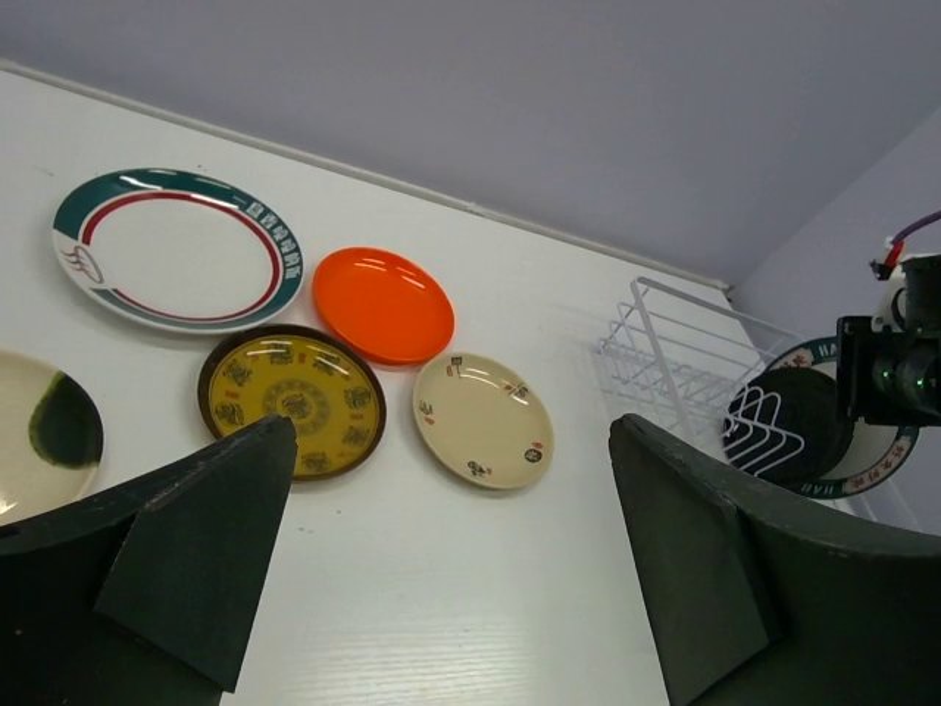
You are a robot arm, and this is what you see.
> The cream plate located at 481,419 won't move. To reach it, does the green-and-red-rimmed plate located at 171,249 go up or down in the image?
Down.
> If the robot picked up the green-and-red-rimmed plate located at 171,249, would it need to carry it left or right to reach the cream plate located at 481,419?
Right.
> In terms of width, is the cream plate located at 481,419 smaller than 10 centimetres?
No.
